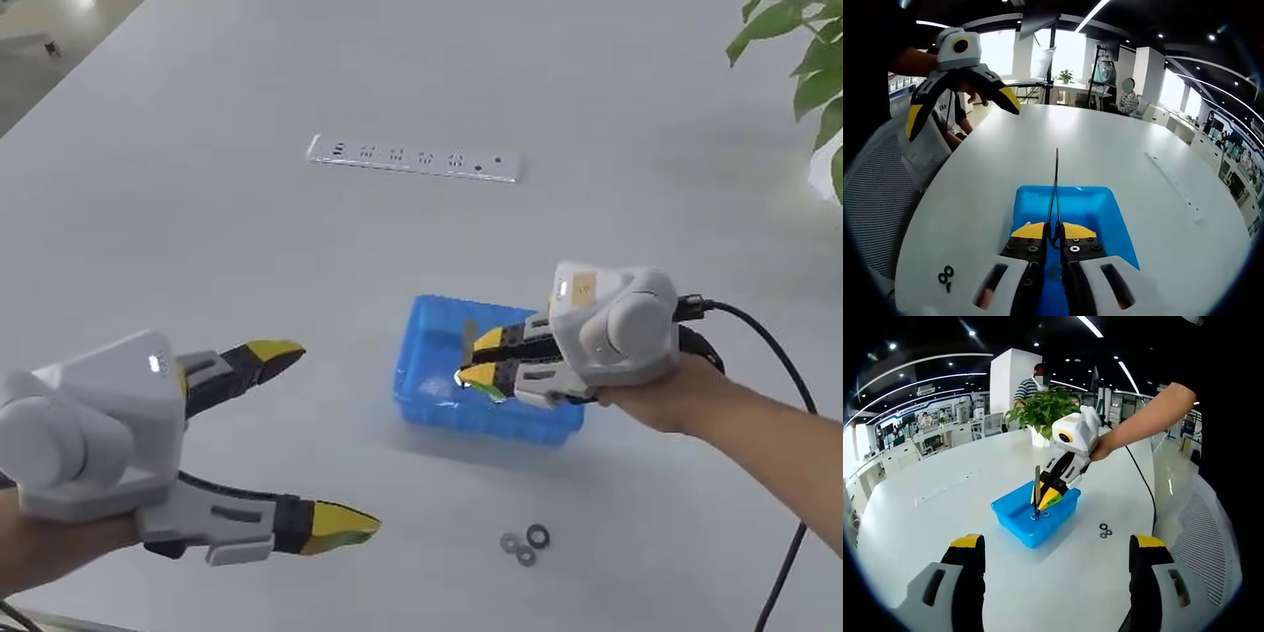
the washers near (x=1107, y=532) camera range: 27 cm
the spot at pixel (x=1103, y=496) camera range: 38 cm
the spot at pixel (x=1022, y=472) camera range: 50 cm
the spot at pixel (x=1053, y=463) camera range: 27 cm
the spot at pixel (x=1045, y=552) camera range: 23 cm
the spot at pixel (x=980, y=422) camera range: 236 cm
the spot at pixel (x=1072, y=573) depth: 19 cm
